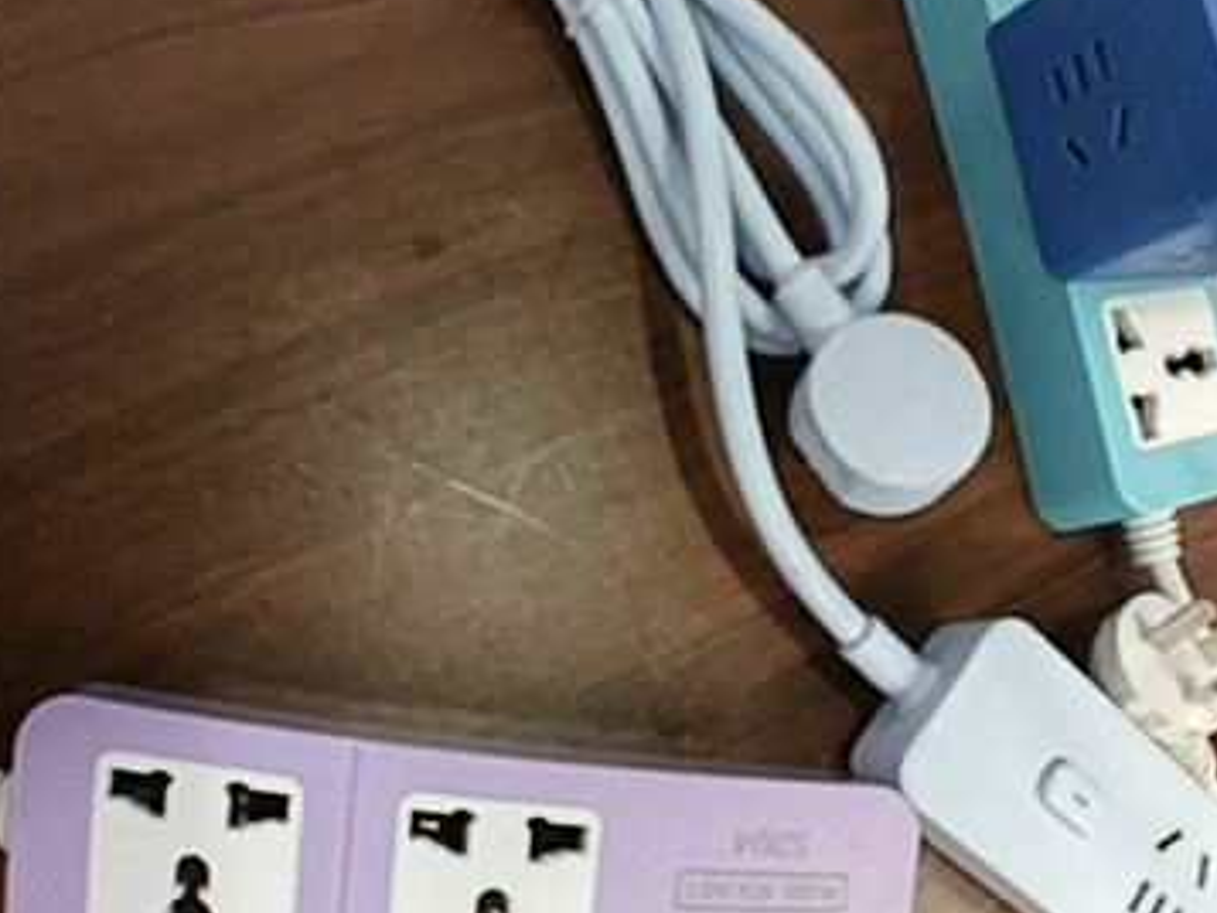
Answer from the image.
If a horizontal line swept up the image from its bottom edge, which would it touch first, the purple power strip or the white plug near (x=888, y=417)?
The purple power strip.
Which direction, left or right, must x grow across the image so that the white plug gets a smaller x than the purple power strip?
Left.
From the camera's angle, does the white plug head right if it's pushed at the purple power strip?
No.
